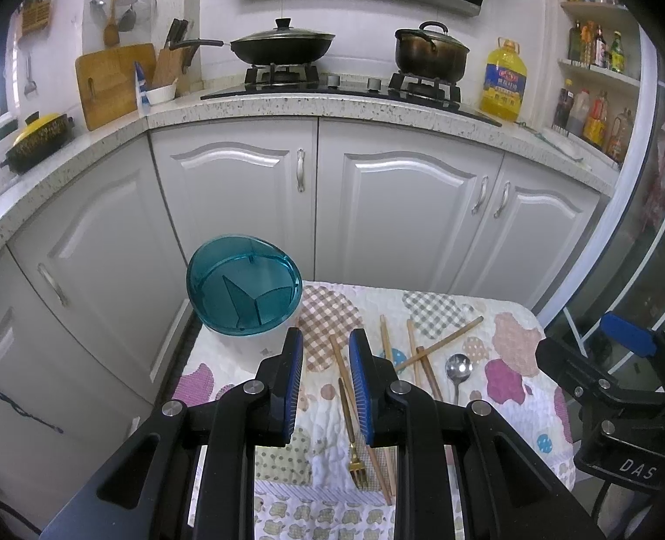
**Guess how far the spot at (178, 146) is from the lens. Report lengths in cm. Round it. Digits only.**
55

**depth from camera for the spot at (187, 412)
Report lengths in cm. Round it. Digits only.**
6

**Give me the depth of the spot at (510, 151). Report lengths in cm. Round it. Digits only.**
50

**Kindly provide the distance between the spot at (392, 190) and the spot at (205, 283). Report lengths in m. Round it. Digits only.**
0.49

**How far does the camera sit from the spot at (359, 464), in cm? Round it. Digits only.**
24

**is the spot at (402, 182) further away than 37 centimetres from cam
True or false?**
True.

